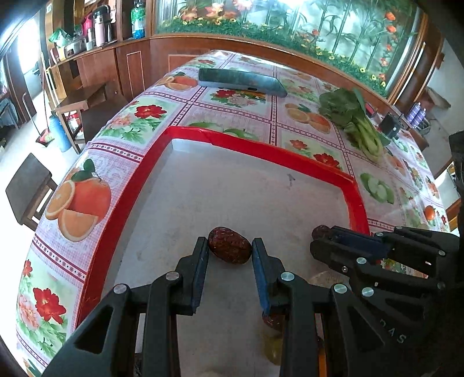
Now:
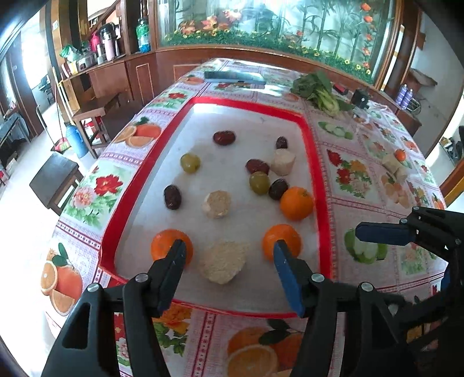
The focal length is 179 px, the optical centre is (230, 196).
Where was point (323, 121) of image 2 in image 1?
[365, 172]
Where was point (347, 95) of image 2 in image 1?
[375, 119]
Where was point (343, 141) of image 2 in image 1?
[386, 209]
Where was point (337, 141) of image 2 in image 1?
[380, 213]
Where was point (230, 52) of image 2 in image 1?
[234, 45]
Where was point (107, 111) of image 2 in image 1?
[90, 105]
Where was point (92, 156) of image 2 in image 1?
[75, 151]
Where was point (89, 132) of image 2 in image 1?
[74, 124]
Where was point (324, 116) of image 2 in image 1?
[364, 161]
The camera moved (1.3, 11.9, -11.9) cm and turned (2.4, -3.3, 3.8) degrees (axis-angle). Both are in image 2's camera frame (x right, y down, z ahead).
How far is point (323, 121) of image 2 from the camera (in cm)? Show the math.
Same point in image 1: (365, 172)
Lens distortion: too large to triangulate
Depth by eye: about 32.3 cm
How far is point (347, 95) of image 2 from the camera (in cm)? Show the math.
Same point in image 1: (375, 119)
Lens distortion: too large to triangulate
Depth by eye: about 47.1 cm
